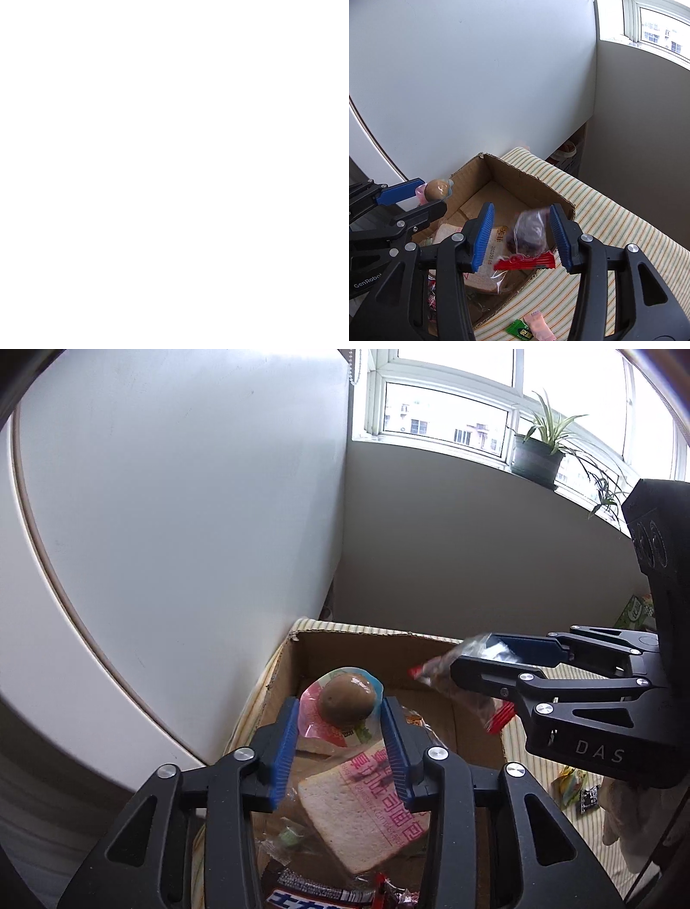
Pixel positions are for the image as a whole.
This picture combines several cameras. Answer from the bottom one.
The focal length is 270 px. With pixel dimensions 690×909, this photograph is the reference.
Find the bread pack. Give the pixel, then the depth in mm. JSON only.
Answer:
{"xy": [367, 815], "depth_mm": 141}

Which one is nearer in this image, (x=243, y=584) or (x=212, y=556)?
(x=212, y=556)

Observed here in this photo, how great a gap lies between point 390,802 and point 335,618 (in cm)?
73.7

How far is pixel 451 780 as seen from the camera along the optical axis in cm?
6.1

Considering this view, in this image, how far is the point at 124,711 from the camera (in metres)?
0.081

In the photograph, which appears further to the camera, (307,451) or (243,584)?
(307,451)

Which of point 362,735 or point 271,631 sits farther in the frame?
point 271,631

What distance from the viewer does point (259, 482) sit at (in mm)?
185

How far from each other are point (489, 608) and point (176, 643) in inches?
31.77

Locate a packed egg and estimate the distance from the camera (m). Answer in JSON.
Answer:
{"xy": [346, 702], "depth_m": 0.115}

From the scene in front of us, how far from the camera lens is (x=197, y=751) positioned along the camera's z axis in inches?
5.78

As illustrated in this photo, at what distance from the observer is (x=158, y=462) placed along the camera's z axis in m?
0.080

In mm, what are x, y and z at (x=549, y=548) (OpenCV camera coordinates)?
(581, -243, 537)

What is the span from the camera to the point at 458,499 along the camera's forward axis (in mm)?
530

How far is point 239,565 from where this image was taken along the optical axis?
0.185 m

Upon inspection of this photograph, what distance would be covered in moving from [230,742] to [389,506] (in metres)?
0.596

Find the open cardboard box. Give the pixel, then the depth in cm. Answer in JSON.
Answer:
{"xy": [346, 651], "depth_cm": 23.3}

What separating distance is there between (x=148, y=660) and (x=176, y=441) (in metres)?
0.109

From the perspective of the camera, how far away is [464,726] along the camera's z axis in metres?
0.206

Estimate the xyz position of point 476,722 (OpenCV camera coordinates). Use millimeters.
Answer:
(111, 70, 188)
